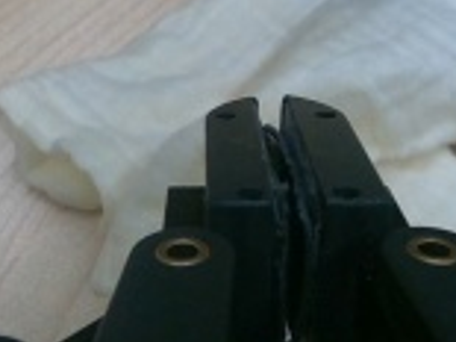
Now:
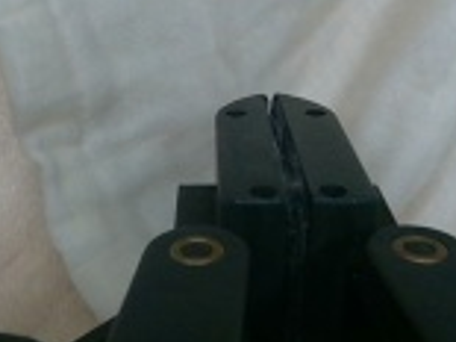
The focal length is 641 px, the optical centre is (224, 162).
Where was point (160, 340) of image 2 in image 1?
on the gripper
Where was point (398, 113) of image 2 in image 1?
hidden
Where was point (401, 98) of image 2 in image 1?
hidden
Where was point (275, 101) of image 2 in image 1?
on the gripper
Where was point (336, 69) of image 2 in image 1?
hidden
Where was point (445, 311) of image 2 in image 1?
on the gripper
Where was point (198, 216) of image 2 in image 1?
on the gripper
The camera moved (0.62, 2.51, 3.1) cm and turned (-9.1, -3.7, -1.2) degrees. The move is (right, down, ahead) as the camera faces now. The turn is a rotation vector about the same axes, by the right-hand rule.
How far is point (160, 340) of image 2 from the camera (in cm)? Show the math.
In image 1: it moves with the camera, so can't triangulate
Depth ≈ 6.2 cm
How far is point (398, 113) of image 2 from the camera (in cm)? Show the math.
In image 1: hidden, so can't triangulate
Depth ≈ 11.7 cm
